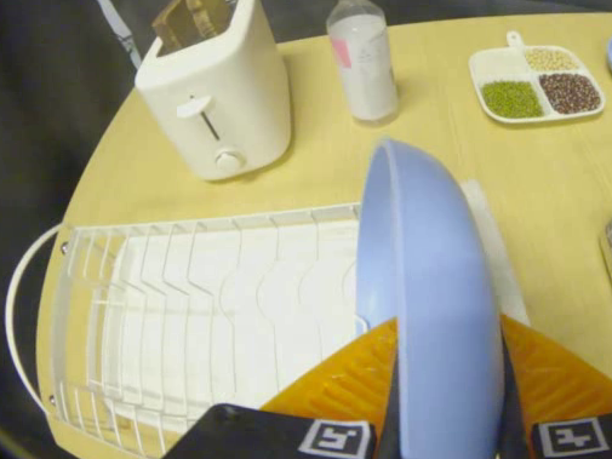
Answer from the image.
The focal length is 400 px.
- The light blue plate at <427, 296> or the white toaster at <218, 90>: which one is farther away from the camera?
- The white toaster.
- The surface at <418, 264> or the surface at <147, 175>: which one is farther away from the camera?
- The surface at <147, 175>.
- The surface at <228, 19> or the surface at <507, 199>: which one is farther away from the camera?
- The surface at <228, 19>.
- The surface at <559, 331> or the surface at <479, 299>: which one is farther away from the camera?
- The surface at <559, 331>.
